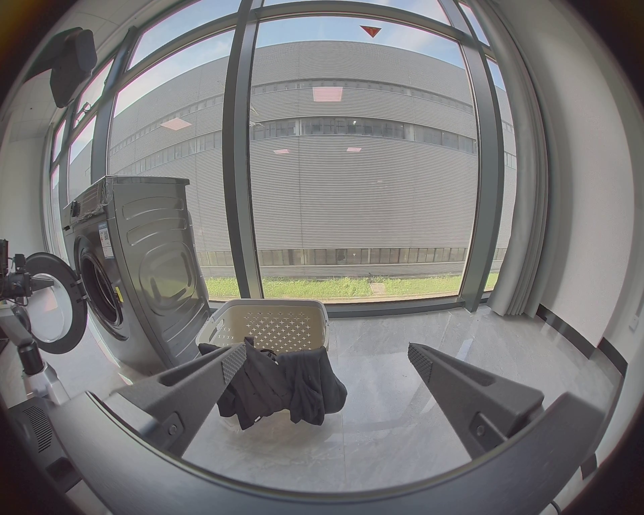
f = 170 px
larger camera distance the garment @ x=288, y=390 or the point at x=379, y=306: The point at x=379, y=306
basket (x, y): x=274, y=326
